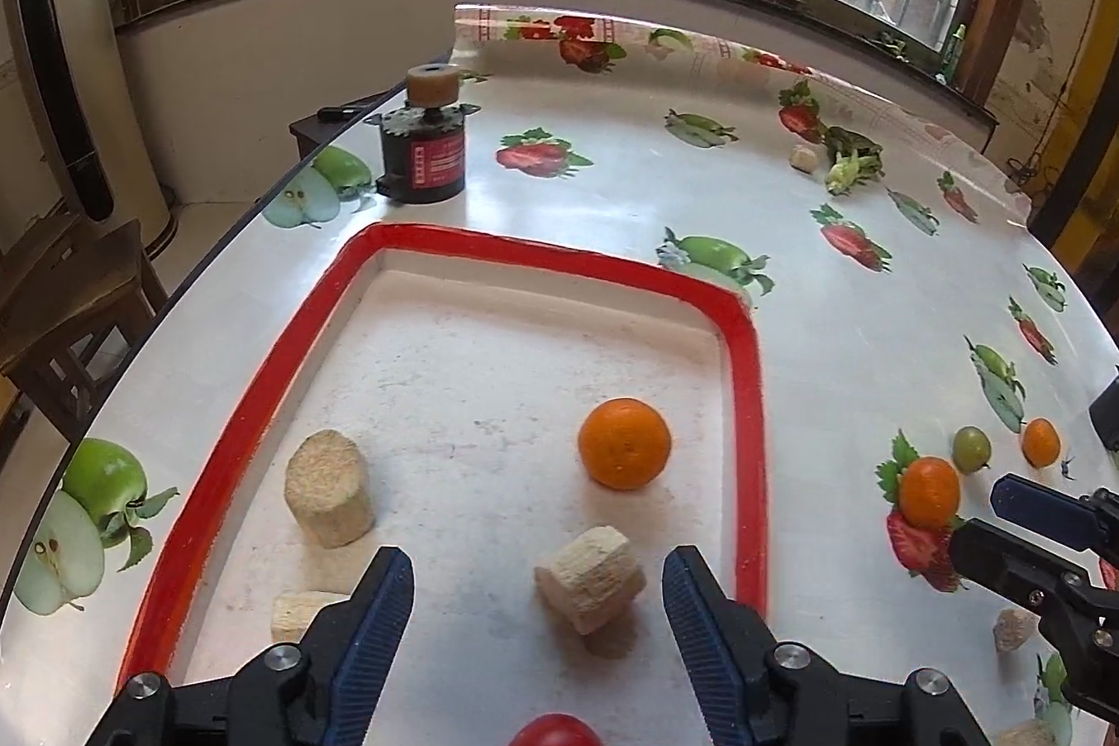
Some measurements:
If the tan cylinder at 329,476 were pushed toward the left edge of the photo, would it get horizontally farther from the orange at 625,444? Yes
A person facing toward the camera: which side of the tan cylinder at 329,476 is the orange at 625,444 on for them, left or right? Left
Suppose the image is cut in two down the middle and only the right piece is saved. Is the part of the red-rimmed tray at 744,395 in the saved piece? Yes
